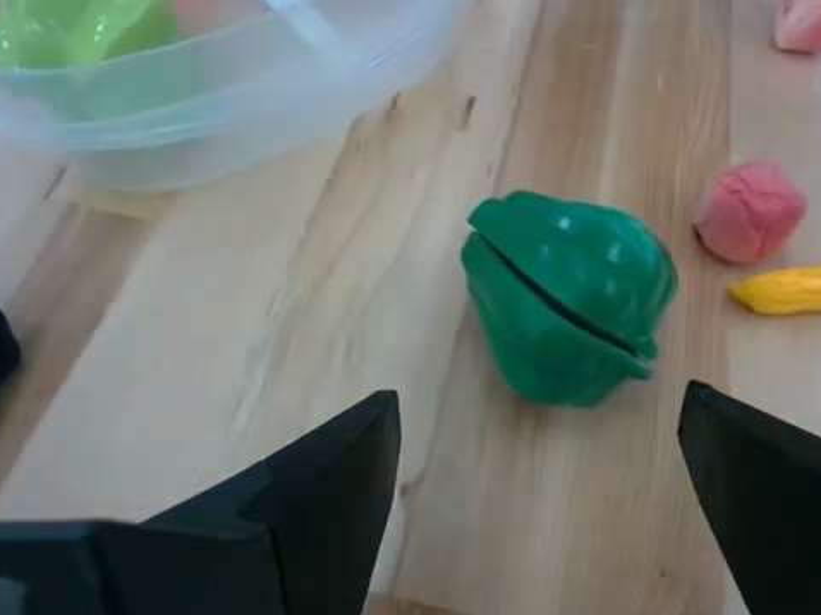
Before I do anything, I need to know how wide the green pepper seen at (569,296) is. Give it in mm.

about 46 mm

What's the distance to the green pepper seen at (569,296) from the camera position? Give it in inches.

about 4.7 in

